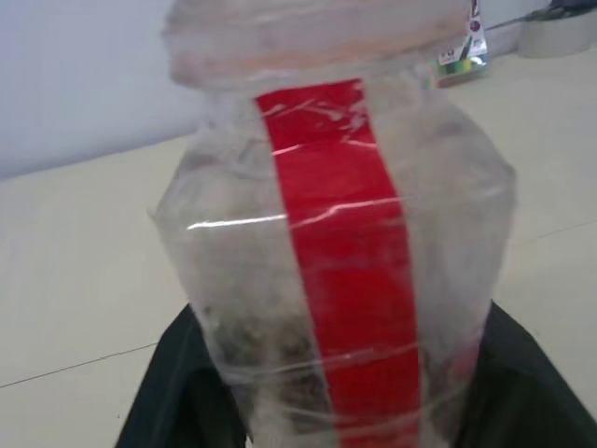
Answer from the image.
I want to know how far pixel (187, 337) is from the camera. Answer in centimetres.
6.7 cm
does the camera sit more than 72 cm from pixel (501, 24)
Nope
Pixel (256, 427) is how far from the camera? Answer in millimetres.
68 mm
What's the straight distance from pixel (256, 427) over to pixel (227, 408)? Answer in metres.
0.007 m
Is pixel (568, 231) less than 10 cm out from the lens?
Nope
